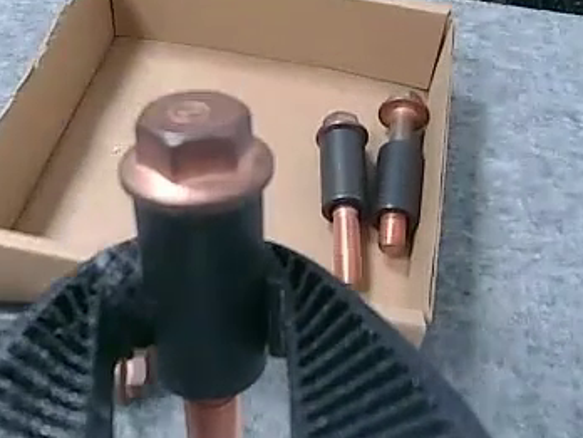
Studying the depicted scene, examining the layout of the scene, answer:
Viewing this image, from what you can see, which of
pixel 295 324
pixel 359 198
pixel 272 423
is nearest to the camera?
pixel 295 324

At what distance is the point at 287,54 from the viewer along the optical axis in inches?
13.40

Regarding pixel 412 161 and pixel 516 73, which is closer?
pixel 412 161

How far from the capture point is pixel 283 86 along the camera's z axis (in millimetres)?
334

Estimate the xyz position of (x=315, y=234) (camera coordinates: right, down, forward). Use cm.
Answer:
(0.9, 0.6, 28.6)

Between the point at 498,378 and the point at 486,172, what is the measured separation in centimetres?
9.1

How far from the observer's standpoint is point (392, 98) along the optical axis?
1.004 ft

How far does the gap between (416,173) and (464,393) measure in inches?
3.14

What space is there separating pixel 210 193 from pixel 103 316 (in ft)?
0.081

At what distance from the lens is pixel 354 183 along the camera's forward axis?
27.8 cm

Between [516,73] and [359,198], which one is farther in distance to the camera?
[516,73]

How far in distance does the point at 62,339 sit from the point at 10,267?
0.144 metres

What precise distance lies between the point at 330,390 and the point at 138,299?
1.39 inches

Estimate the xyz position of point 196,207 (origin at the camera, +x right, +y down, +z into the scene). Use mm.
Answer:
(-13, -2, 105)

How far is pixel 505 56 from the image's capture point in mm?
356

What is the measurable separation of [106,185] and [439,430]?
226mm

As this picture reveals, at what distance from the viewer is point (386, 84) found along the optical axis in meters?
0.337

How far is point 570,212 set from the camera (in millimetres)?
298

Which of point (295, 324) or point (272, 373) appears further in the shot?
point (272, 373)

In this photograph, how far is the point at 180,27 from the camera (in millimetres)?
341

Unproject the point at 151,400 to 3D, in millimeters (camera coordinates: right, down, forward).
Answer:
(-44, 57, 244)

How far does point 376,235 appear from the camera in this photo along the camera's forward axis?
283mm

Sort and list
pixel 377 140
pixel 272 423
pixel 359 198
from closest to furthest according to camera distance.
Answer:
pixel 272 423, pixel 359 198, pixel 377 140
